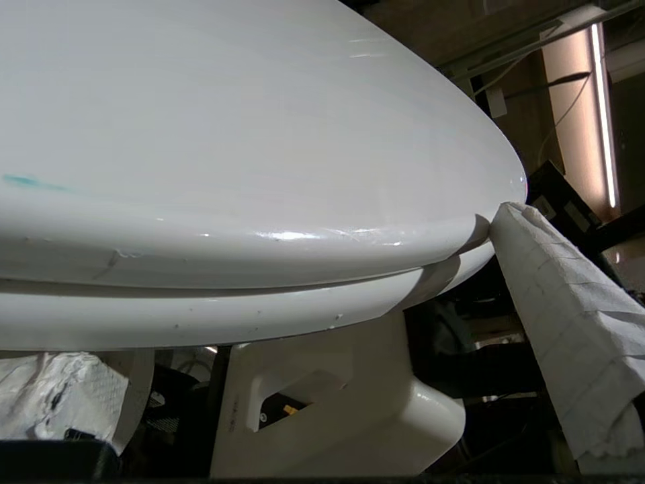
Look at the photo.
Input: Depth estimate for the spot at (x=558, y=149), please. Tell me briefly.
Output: About 1.56 meters from the camera.
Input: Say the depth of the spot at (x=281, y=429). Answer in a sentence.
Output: I'd say 0.37 meters.
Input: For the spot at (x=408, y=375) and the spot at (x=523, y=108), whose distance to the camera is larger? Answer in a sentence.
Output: The spot at (x=523, y=108), it's more distant.
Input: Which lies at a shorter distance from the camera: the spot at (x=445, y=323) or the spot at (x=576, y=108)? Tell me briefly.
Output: Closer: the spot at (x=445, y=323)
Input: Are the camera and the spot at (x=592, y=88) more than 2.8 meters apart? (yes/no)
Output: No.
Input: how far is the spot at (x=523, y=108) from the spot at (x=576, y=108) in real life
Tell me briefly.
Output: Somewhere around 0.16 meters.
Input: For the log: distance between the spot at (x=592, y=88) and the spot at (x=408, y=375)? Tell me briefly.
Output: 1.47 meters
